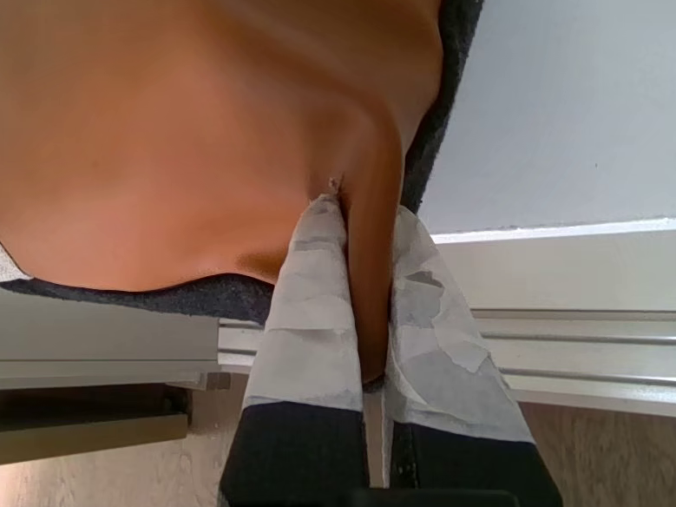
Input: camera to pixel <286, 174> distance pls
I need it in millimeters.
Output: I'd say 143 millimetres.
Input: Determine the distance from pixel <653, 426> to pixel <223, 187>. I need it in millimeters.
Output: Approximately 650 millimetres.
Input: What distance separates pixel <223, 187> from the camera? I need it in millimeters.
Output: It's roughly 156 millimetres from the lens.
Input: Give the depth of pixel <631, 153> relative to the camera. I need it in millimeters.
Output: Somewhere near 187 millimetres.
